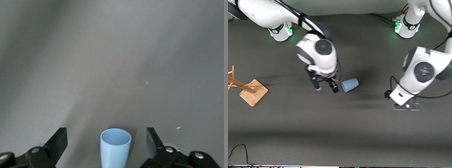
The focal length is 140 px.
Q: Measure how far the cup at [115, 148] and the spot at pixel [62, 143] are from each other. (in millimeters)
A: ~206 millimetres.
Q: For this image, determine the depth of the cup at [115, 148]. (in millimeters)
A: ~315 millimetres.
Q: is the spot at pixel [62, 143] more distant from the lens than the spot at pixel [103, 142]
A: No.
Q: Estimate how far from the lens the spot at pixel [175, 127] is. (in millimeters)
A: ~378 millimetres.
